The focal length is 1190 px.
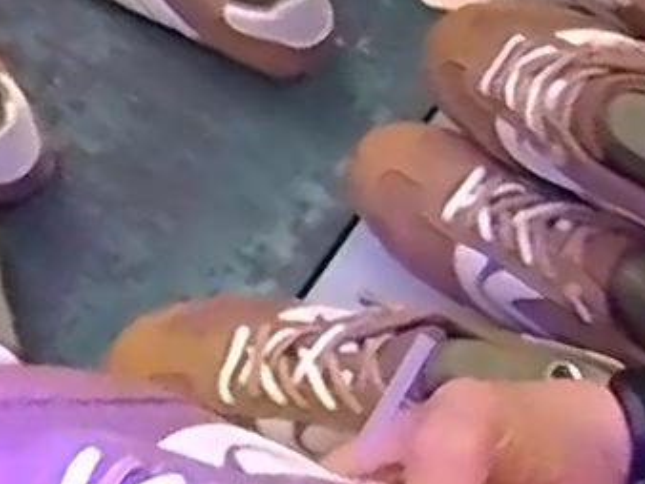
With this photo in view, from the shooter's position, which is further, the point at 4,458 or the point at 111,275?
the point at 111,275

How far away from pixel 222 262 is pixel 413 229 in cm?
14.6

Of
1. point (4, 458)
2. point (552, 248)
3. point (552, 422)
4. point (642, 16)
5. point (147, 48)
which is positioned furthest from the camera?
point (147, 48)

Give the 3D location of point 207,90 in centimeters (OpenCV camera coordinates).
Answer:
(-7.9, -10.3, 81.1)

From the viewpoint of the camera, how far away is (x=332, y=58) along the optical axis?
0.815 metres

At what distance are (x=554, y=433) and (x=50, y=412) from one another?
0.175 meters

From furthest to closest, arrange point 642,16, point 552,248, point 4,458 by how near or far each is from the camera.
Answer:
point 642,16
point 552,248
point 4,458

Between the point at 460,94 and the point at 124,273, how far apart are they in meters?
0.242

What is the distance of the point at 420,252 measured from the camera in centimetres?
65.9

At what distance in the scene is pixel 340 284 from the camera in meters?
0.696

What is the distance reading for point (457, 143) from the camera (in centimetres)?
67.0

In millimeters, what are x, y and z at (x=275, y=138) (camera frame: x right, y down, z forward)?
(-31, -69, 789)

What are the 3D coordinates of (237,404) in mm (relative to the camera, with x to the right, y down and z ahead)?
(-42, 81, 595)

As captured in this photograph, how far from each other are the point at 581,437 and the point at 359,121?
41.4cm

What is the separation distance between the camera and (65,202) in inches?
30.59

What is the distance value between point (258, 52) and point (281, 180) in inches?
3.76

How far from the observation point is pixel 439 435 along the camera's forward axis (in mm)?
362

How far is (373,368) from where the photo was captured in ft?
1.892

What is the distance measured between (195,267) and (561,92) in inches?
10.56

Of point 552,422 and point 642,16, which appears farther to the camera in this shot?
point 642,16

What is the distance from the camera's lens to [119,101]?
0.810 meters

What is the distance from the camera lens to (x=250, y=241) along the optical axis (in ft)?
2.453

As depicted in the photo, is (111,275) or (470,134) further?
(111,275)
